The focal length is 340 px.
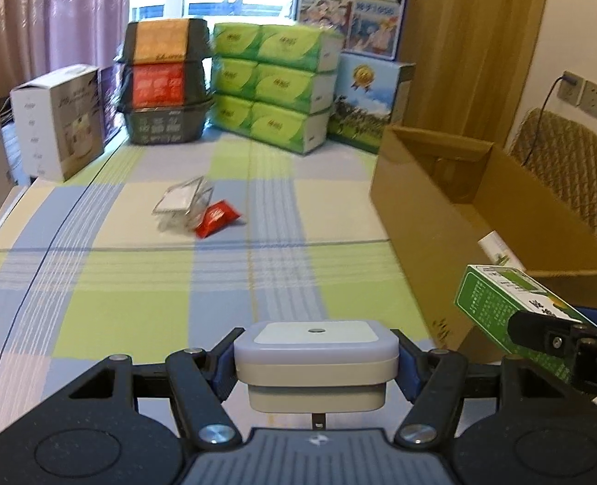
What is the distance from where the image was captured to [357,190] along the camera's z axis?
576 mm

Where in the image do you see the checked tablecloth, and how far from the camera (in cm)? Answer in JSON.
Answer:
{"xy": [139, 282], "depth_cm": 36.5}

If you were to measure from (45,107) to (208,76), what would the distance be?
1.173ft

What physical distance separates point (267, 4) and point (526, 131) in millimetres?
1430

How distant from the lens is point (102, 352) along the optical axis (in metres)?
0.285

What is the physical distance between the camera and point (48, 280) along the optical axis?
0.344m

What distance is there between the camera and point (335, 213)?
514 millimetres

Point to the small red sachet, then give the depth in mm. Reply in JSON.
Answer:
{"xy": [216, 217], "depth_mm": 443}

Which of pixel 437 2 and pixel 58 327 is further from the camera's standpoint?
pixel 437 2

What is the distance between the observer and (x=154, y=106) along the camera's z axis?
0.589 metres

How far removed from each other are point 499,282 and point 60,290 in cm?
43.5

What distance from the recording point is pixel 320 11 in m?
0.594

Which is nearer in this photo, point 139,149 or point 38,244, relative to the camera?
point 38,244

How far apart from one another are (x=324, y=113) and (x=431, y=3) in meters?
0.427

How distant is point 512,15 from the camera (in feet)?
2.230

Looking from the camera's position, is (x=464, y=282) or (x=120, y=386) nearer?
(x=120, y=386)

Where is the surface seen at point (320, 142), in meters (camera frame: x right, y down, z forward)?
(0.044, -0.210, 0.699)

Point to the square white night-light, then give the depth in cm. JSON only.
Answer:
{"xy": [316, 359], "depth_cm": 11.0}

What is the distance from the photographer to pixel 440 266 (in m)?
0.324

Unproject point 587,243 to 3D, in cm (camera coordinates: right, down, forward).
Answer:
(35.6, -0.1, 31.6)
